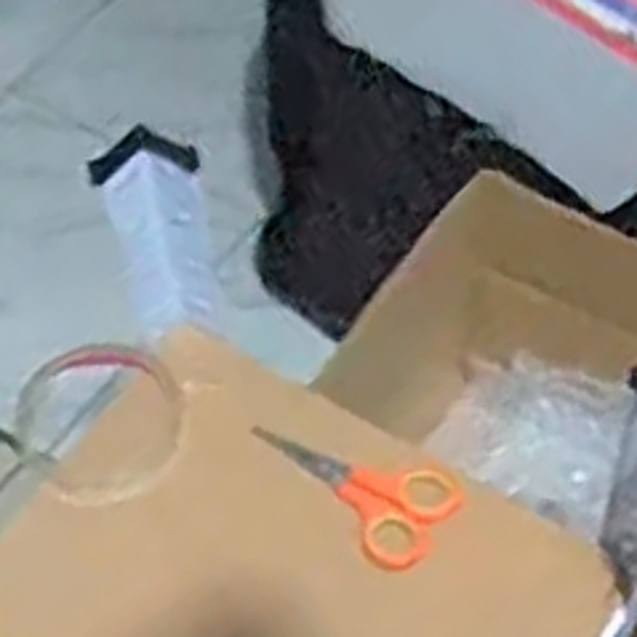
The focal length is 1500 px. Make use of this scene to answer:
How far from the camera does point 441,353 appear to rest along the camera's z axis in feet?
3.601

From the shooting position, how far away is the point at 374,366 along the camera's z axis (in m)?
1.137

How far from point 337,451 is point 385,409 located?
357 millimetres

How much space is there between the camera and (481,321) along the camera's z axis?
1.054 meters

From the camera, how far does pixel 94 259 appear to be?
5.976 feet

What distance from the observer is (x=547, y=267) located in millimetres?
978

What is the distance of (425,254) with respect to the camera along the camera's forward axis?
40.93 inches

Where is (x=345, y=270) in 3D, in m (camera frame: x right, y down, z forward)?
(0.028, -0.050, 1.575)

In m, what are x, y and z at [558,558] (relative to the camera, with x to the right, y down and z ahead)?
(0.124, 0.124, 0.770)

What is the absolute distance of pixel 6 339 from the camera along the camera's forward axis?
1.814 m

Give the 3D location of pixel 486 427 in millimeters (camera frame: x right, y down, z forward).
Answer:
(124, 81, 1103)

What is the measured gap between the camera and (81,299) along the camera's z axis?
1821 millimetres

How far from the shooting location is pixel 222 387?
2.705 feet

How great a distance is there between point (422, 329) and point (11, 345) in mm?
844

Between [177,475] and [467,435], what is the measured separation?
34.9 cm
